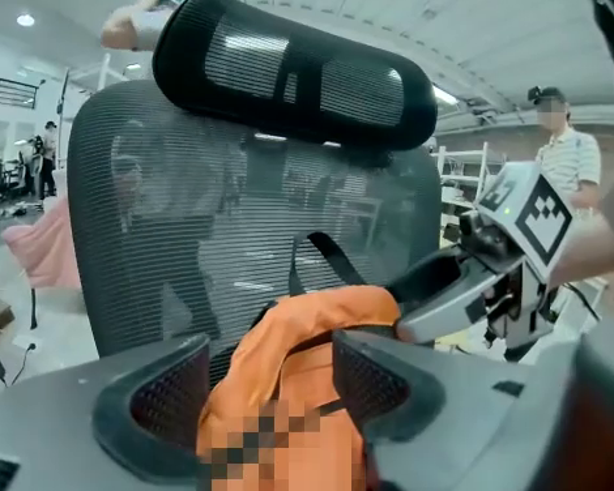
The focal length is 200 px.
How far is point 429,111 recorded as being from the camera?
0.786 feet

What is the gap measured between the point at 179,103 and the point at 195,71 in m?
0.037

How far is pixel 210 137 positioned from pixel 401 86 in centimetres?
26.3

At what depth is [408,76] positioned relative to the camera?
0.214 metres

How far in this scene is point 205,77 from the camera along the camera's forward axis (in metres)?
0.135

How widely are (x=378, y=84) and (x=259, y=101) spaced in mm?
161

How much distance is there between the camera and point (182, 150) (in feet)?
0.532

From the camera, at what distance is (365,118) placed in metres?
0.229

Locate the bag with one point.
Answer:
(294,338)

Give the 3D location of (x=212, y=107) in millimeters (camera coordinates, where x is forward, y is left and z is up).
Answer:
(162, 93, 144)

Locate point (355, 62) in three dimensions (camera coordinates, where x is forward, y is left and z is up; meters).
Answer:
(0.190, -0.070, 0.223)

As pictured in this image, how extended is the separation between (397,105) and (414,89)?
0.038 metres

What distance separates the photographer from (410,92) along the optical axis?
0.225m

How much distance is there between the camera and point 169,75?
115 mm

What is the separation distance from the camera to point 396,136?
0.858ft
